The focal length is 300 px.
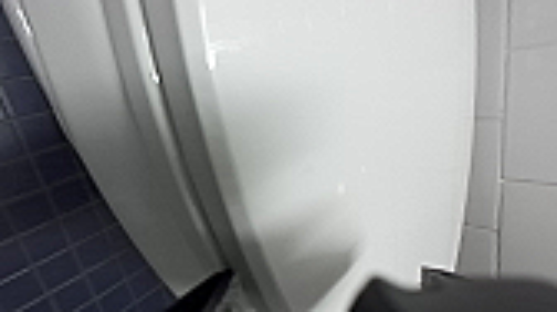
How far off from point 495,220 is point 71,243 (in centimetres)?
63.5

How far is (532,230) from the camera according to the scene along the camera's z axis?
0.380m

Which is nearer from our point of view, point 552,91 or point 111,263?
point 552,91

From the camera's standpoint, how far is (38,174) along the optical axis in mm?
440

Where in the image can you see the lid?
(333, 124)

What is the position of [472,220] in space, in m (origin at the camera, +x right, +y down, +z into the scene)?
(0.285, 0.081, 0.426)

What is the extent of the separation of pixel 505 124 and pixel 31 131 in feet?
2.131

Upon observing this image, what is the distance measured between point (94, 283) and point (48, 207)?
0.498 ft

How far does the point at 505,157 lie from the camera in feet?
1.243

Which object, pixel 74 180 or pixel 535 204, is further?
pixel 74 180

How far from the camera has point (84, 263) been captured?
490 millimetres

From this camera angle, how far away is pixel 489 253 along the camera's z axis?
0.422 meters

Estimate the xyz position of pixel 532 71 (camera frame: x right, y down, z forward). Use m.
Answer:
(0.305, -0.110, 0.349)

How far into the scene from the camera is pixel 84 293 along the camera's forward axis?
0.492 meters

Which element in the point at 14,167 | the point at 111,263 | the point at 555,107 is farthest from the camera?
the point at 111,263

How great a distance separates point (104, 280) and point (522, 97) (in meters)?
0.676

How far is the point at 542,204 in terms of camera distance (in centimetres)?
36.6

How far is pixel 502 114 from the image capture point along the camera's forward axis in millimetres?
372
